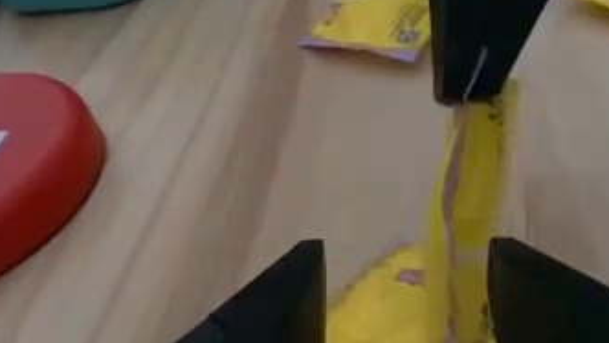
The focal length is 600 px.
1. What's the length of the vector from pixel (x=169, y=327) to pixel (x=2, y=76)?
A. 0.50 m B. 0.19 m C. 0.31 m
B. 0.19 m
2. quick q: pixel (x=2, y=76) under 0.8 m from the cam?
A. No B. Yes
B. Yes
3. please estimate depth for pixel (x=567, y=151)
A. 0.17 m B. 0.38 m C. 0.11 m D. 0.25 m
D. 0.25 m
4. Would you say pixel (x=452, y=299) or pixel (x=169, y=327) is farther from the camera?
A. pixel (x=452, y=299) B. pixel (x=169, y=327)
B. pixel (x=169, y=327)
5. Depth of pixel (x=527, y=151) from the viewer?
A. 0.26 m B. 0.45 m C. 0.15 m
A. 0.26 m
